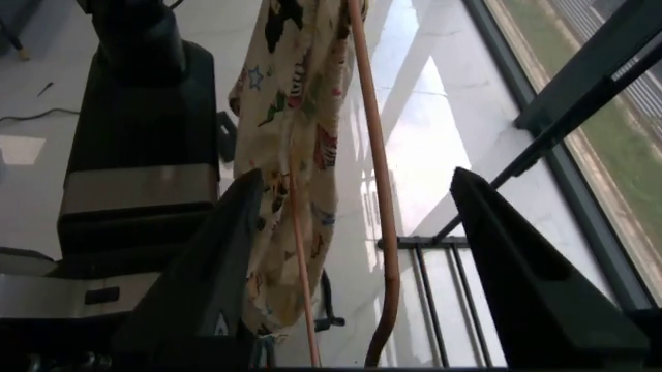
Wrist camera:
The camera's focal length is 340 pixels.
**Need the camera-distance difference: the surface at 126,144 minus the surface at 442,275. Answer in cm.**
-81

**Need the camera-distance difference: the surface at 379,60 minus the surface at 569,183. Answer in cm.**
27

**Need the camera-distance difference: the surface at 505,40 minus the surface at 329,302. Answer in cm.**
93

